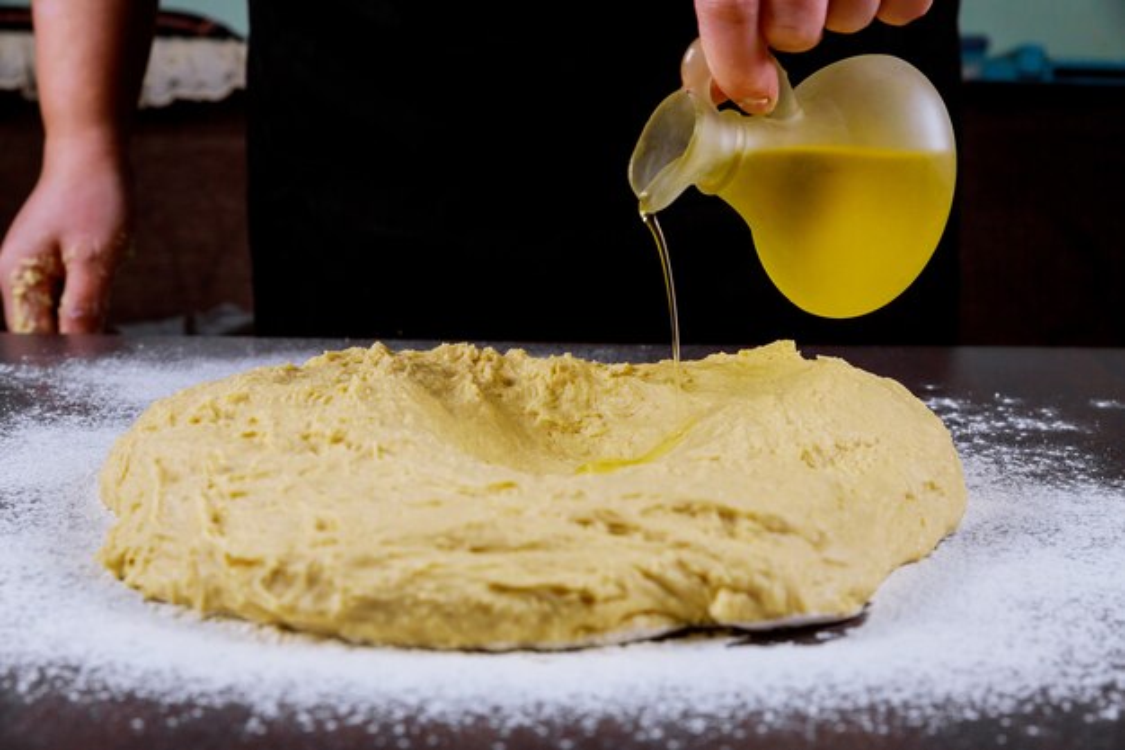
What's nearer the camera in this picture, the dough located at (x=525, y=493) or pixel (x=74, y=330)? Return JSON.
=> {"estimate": "dough located at (x=525, y=493)"}
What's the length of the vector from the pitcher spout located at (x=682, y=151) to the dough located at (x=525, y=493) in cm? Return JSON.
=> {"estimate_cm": 16.2}
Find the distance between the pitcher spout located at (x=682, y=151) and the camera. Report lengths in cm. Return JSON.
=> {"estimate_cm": 73.8}
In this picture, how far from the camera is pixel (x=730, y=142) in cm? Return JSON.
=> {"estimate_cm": 72.9}
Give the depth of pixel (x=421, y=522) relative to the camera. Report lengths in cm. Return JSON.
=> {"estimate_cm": 62.8}
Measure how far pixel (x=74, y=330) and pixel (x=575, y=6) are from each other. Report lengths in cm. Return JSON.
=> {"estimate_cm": 31.8}
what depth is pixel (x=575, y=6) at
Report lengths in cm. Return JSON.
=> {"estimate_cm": 104.7}
